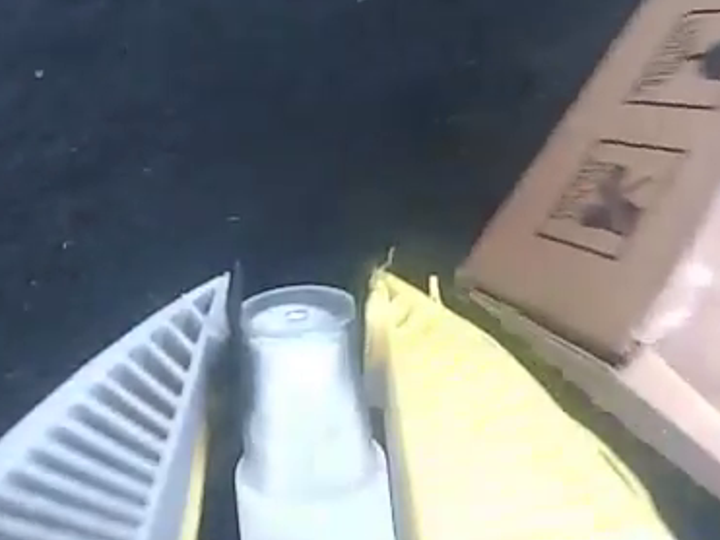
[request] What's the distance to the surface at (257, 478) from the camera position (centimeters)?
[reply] 12.8 centimeters
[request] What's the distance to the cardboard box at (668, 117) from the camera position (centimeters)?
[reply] 15.5 centimeters
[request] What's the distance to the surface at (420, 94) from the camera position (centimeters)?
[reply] 17.2 centimeters
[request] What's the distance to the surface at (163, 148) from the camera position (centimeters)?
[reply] 15.4 centimeters
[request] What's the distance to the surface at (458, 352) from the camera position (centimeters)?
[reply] 11.8 centimeters
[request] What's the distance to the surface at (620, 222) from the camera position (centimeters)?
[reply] 15.0 centimeters
